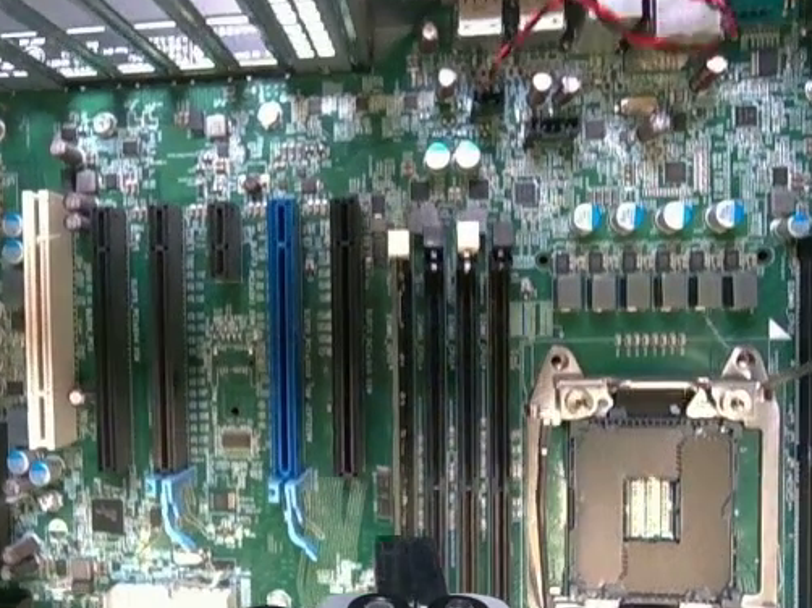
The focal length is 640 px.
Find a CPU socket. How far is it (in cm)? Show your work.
Position in the image: (655, 510)
Endpoints: (524, 511), (780, 511)
Size in the image = 780 - 524 = 256 px
Physical size ≈ 7.9 cm
Distance from the camera = focal length * physical size / size in the image = 640 * 7.9 / 256 = 19.8 cm
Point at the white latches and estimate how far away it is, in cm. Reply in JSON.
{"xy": [400, 241], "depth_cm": 19.1}
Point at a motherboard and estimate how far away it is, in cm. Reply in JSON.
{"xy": [227, 211], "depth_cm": 20.9}
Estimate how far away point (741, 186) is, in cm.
19.7
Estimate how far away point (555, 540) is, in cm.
20.5
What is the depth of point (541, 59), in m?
0.202
